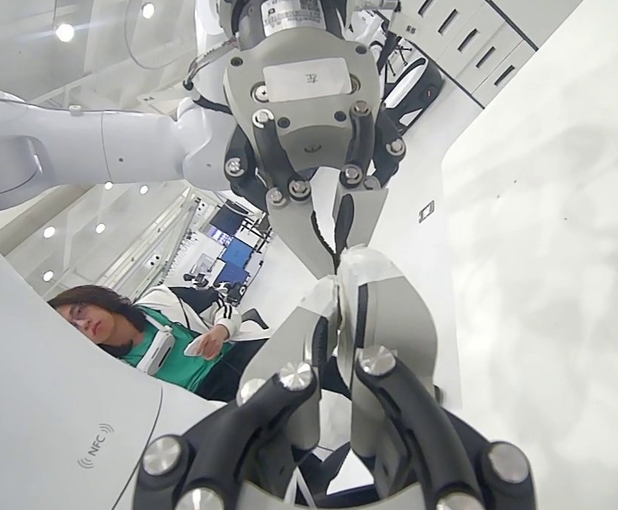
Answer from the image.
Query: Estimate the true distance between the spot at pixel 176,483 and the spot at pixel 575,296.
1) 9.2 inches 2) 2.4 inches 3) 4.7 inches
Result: 1)
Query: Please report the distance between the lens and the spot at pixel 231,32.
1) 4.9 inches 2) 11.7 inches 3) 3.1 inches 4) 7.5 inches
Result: 4)
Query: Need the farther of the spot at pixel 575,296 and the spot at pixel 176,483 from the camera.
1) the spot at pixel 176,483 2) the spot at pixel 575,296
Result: 2)
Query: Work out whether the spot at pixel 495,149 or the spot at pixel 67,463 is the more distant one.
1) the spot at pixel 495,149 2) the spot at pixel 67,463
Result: 1)
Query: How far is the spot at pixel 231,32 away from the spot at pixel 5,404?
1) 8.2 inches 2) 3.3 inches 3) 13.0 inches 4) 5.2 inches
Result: 3)
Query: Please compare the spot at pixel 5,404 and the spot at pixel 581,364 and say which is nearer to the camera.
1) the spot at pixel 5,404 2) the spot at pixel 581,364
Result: 2)
